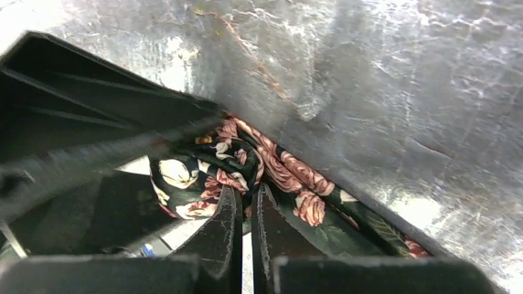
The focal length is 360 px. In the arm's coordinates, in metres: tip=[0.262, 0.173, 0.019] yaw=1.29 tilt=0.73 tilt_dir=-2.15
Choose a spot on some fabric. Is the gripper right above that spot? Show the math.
Fabric: pixel (235, 156)
Going straight down, the gripper lands at: (271, 173)
Error right in the picture ≈ -0.010 m
Error up in the picture ≈ 0.013 m
Picture right, in the arm's axes = (cos(yaw), sin(yaw)) = (cos(1.29), sin(1.29)) = (0.277, 0.961)
Picture up, in the arm's axes = (-sin(yaw), cos(yaw)) = (-0.961, 0.277)
Move = error right × picture right + error up × picture up = -0.010 × (0.277, 0.961) + 0.013 × (-0.961, 0.277) = (-0.015, -0.006) m
Goal = tip + move = (0.262, 0.173) + (-0.015, -0.006) = (0.247, 0.167) m
Length of the move = √((-0.015)² + (-0.006)²) = 0.016 m
Lined up (within 0.02 m)? 0.016 < 0.02, so yes
